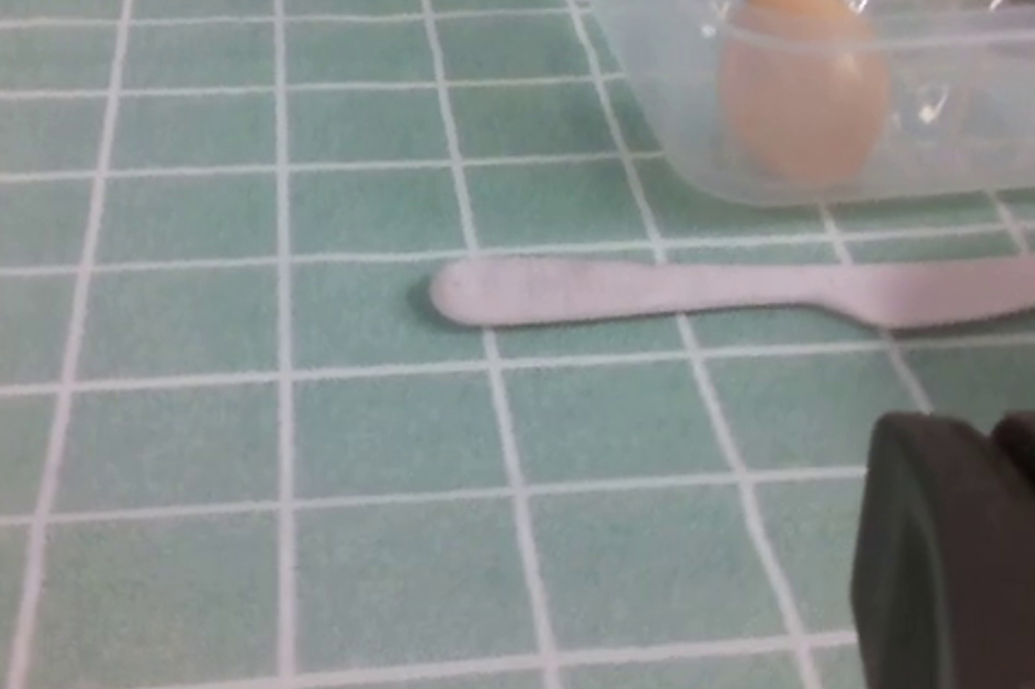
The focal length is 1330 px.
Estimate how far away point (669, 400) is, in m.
0.298
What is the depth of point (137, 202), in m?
0.347
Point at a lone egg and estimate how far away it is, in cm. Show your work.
Location: (805, 84)
Endpoints: (726, 61), (887, 107)
Apparent size = √((887 − 726)² + (107 − 61)²) = 167 px
Physical size ≈ 4.2 cm
Depth = focal length × physical size / apparent size = 1330 × 4.2 / 167 = 33.4 cm
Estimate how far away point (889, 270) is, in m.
0.332
